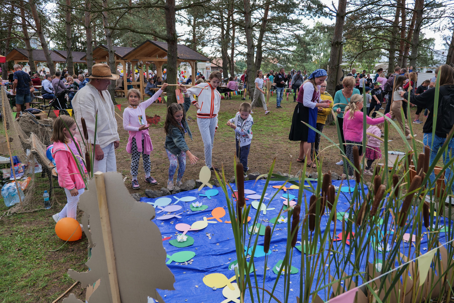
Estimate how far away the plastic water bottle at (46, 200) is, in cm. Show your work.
Opposite edges: (45, 190), (47, 209)
Physical size ≈ 22.3 cm
Size in the image = √((47 − 45)² + (209 − 190)²) = 19 px
Focal length ≈ 300 px
Distance from the camera = focal length × physical size / size in the image = 300 × 22.3 / 19 = 352.1 cm
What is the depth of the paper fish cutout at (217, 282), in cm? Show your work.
Opposite edges: (205, 276), (235, 279)
Physical size ≈ 23.0 cm
Size in the image = √((235 − 205)² + (279 − 276)²) = 30 px
Distance from the camera = focal length × physical size / size in the image = 300 × 23.0 / 30 = 230.0 cm
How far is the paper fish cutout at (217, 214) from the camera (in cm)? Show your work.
Opposite edges: (207, 219), (224, 210)
Physical size ≈ 22.6 cm
Size in the image = √((224 − 207)² + (219 − 210)²) = 19 px
Distance from the camera = focal length × physical size / size in the image = 300 × 22.6 / 19 = 356.8 cm
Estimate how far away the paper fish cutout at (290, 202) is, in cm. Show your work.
Opposite edges: (281, 198), (296, 203)
Physical size ≈ 19.5 cm
Size in the image = √((296 − 281)² + (203 − 198)²) = 16 px
Distance from the camera = focal length × physical size / size in the image = 300 × 19.5 / 16 = 365.6 cm
